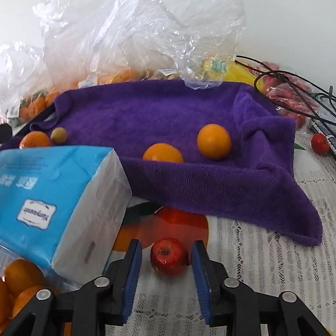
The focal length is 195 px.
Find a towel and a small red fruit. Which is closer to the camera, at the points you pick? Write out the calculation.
Towel: pixel (178, 120), depth ≈ 24.0 cm
Small red fruit: pixel (168, 261), depth ≈ 11.0 cm
Depths: 11.0 < 24.0
Closer to the camera: small red fruit
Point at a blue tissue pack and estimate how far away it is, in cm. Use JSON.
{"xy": [42, 199], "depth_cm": 9.4}
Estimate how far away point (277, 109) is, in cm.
21.4
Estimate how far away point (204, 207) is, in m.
0.14
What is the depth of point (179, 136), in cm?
21.3
